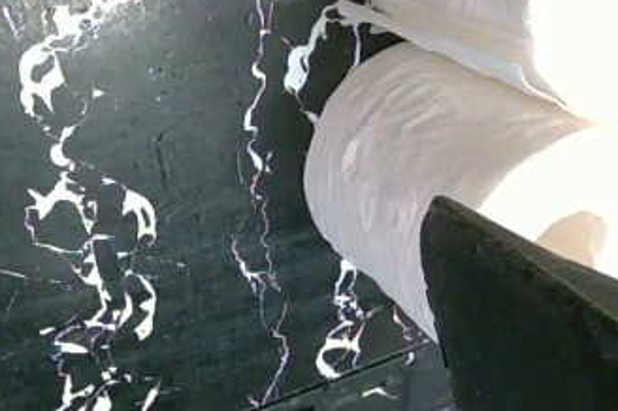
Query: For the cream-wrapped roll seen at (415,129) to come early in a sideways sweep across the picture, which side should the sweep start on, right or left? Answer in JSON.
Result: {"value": "right"}
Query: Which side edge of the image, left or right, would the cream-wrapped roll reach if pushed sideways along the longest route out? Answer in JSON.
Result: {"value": "left"}
